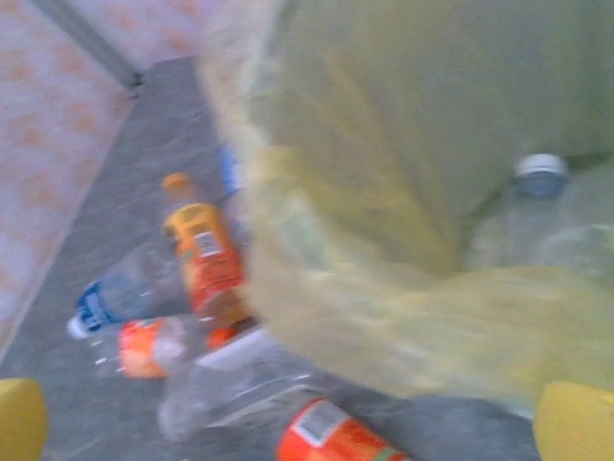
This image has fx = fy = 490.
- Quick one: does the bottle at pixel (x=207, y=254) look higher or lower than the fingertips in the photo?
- higher
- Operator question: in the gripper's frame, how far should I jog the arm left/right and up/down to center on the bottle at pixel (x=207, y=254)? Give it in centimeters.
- 8.0 cm to the left, then 16.8 cm down
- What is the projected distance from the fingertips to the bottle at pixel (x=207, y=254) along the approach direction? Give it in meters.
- 0.345 m
